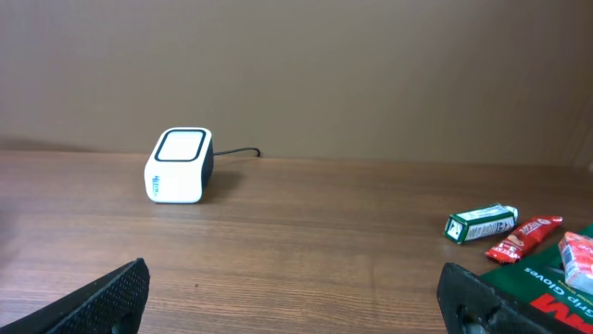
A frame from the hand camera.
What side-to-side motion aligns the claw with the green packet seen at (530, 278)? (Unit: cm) Approximately 25.6 cm to the right.
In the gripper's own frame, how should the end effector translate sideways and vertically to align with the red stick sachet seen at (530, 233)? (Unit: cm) You'd move 30.8 cm to the right and 17.1 cm down.
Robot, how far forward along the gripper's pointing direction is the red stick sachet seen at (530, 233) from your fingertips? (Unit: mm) Roughly 249 mm.
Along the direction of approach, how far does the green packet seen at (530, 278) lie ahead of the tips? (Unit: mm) The green packet seen at (530, 278): 174 mm.
